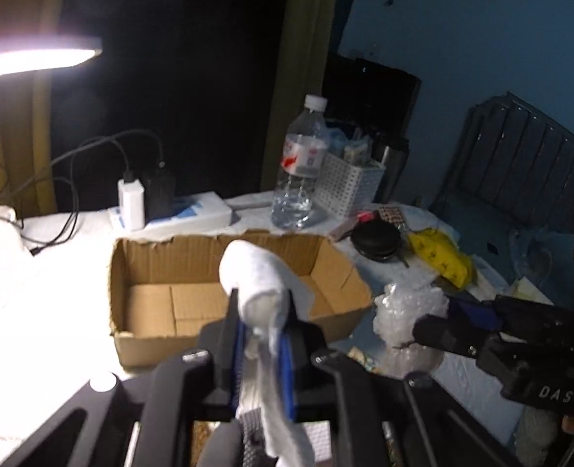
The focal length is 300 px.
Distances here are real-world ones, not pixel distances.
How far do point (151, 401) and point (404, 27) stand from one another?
7.862 ft

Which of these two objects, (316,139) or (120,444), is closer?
(120,444)

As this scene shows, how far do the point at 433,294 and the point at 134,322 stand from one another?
27.5cm

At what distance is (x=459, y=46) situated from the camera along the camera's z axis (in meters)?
1.569

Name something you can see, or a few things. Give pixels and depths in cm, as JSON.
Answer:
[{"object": "white paper towel", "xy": [255, 287], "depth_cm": 9.7}, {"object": "open cardboard box", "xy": [144, 339], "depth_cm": 20.4}, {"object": "bubble wrap", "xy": [407, 309], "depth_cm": 16.9}]

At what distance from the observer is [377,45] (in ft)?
5.916

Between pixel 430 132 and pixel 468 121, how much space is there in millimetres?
309

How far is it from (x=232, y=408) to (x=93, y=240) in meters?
0.389

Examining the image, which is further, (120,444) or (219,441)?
(219,441)

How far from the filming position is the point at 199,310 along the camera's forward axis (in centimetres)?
31.8

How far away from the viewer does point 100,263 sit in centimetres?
32.9

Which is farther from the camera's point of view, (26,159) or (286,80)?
(286,80)

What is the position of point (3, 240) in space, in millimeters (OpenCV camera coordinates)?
(-323, 12, 228)

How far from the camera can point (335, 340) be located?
1.078ft

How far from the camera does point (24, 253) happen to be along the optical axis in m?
0.275

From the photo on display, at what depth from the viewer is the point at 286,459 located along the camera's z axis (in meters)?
0.096

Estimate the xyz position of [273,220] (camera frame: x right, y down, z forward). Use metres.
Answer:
(-0.024, -0.022, 0.518)

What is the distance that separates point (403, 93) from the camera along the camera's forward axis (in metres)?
1.645
